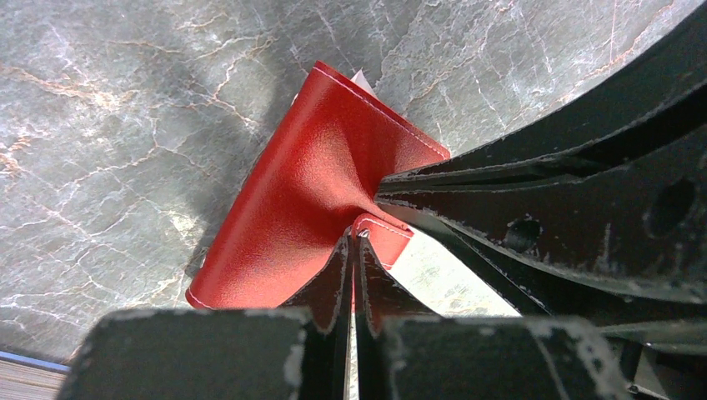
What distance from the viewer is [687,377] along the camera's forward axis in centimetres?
7.1

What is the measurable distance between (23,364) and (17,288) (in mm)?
32

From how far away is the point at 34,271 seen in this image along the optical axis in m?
0.125

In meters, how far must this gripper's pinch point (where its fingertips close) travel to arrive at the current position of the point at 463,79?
0.089

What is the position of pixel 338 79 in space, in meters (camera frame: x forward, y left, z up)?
(0.127, 0.007, 0.043)

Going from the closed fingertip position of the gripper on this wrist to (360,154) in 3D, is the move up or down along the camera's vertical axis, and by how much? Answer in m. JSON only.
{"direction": "up", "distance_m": 0.037}

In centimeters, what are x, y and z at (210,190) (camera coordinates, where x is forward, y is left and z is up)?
(13.8, 5.7, 0.4)

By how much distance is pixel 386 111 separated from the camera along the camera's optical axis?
0.445 feet

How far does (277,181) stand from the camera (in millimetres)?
132

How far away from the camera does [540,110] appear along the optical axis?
19.0 cm

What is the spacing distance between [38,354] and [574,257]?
0.608 feet

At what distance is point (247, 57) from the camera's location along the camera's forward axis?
0.122m

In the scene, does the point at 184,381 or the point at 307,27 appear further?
the point at 307,27

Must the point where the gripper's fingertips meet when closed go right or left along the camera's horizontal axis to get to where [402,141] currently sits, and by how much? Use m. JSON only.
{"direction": "right", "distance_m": 0.019}

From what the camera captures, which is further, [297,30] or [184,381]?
[297,30]

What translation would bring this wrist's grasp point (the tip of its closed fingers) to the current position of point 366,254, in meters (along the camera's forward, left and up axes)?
(-0.026, -0.004, 0.000)

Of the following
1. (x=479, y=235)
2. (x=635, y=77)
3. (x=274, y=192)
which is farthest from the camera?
(x=274, y=192)

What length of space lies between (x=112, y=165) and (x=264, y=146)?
51mm

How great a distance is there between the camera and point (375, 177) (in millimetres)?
148

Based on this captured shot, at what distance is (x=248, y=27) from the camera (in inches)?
4.65

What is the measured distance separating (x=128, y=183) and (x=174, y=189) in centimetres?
1.4

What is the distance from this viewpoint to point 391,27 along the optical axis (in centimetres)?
13.8

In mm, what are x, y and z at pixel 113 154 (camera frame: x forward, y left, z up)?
(119, 81, 16)

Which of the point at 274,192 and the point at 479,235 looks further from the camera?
the point at 274,192

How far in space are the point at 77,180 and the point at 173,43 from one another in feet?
0.181

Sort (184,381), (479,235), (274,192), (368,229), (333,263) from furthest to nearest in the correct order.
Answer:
(368,229) → (274,192) → (333,263) → (479,235) → (184,381)

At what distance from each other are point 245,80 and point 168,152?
37 millimetres
